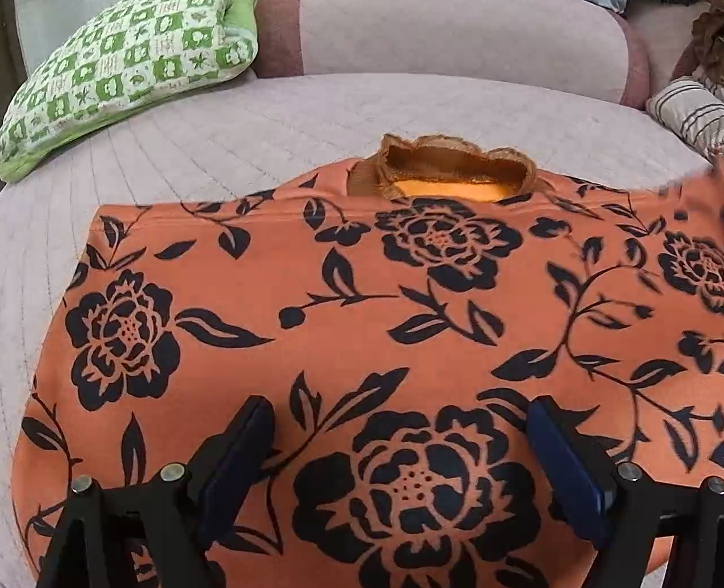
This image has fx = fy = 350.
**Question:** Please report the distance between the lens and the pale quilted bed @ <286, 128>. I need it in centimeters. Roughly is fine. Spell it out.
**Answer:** Thirty-three centimetres

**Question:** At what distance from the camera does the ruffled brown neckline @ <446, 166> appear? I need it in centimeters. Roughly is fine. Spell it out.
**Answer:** Twenty-four centimetres

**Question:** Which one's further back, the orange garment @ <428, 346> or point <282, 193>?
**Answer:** Point <282, 193>

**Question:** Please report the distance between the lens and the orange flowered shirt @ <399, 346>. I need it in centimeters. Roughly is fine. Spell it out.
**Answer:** Fourteen centimetres

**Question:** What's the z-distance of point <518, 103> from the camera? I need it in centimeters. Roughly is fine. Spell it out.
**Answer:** Forty centimetres

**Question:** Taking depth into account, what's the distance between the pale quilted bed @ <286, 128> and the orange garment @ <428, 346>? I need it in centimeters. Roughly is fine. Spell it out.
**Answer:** Twenty-nine centimetres

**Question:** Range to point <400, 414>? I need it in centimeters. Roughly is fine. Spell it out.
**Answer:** Twelve centimetres

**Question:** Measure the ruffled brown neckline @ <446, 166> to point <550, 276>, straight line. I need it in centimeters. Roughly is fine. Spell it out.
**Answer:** Twelve centimetres

